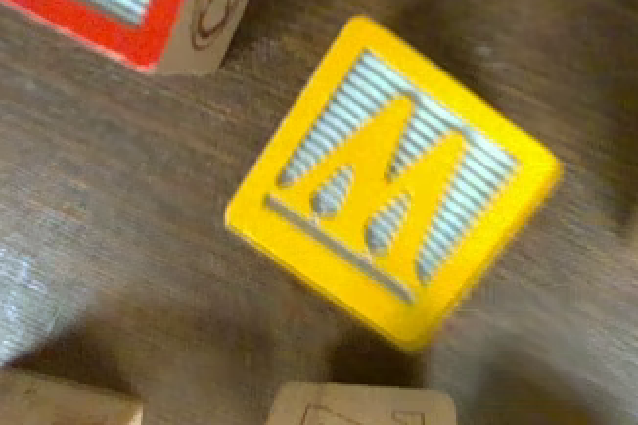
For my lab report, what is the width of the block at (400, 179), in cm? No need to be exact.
3

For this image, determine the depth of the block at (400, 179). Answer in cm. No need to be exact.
8

